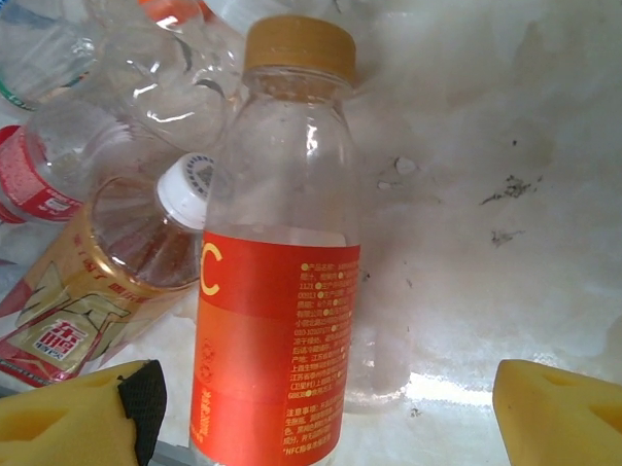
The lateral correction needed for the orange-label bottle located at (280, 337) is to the left.
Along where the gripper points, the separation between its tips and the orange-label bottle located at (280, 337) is 3.0 centimetres.
